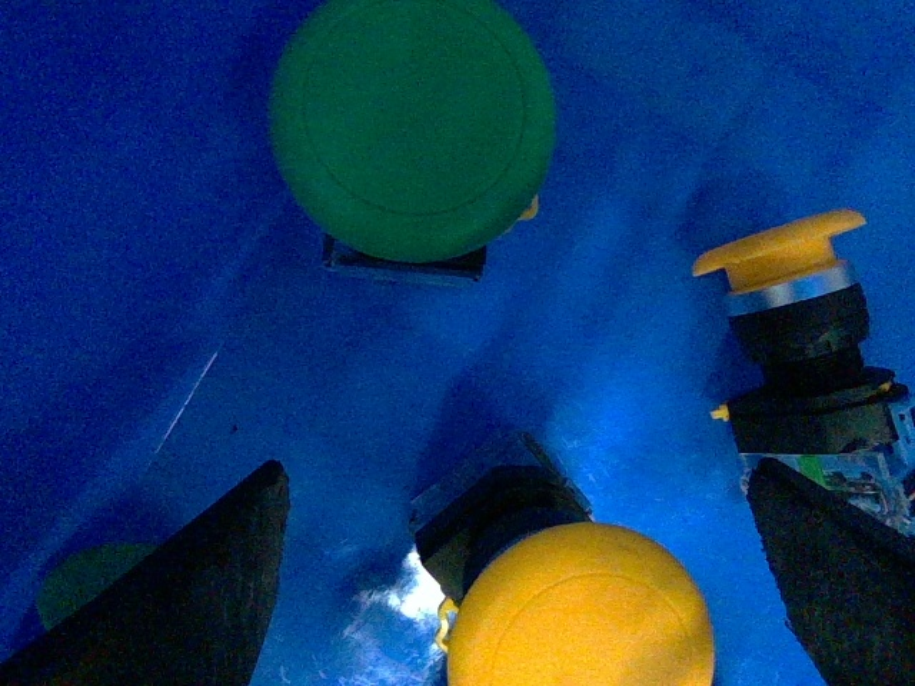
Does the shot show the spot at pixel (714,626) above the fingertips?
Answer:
No.
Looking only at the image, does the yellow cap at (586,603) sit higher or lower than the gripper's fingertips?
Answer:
Lower.
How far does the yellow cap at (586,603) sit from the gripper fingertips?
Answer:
Roughly 0.030 m.
